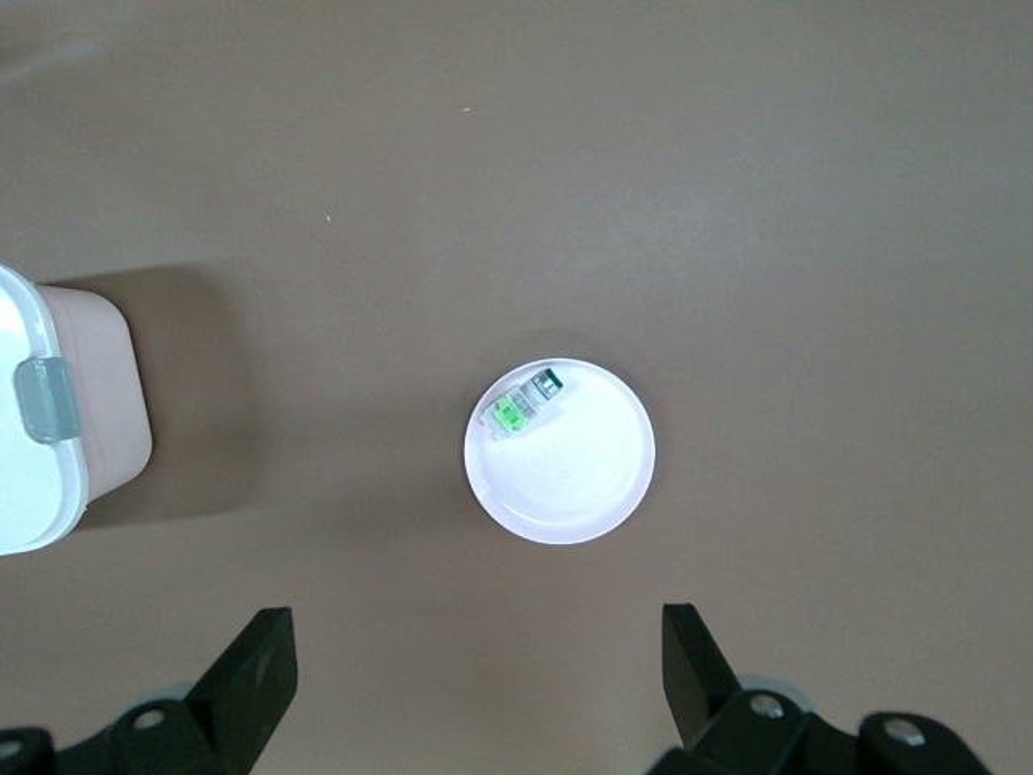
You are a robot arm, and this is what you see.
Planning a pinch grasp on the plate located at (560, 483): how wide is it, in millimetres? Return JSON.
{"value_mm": 184}

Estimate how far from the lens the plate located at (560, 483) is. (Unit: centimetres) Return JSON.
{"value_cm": 62.5}

